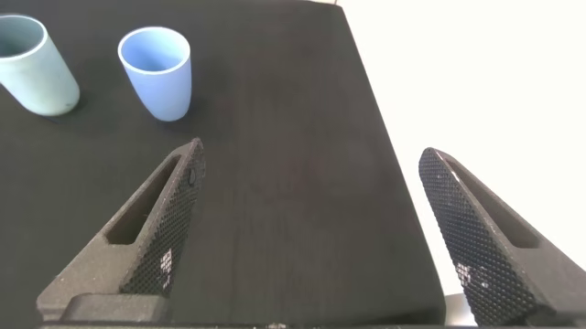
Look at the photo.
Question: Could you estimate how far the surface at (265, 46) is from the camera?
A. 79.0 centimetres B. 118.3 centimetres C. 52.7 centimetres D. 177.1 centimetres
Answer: C

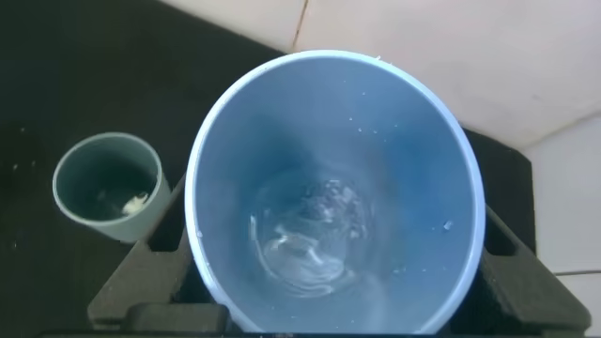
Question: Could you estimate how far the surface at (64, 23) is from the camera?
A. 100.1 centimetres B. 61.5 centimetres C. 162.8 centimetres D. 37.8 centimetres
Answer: D

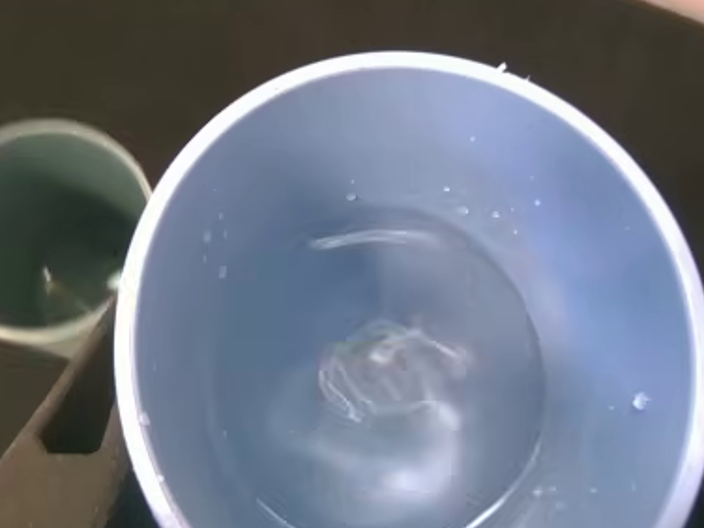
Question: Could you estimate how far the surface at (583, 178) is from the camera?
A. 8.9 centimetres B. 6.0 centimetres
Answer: A

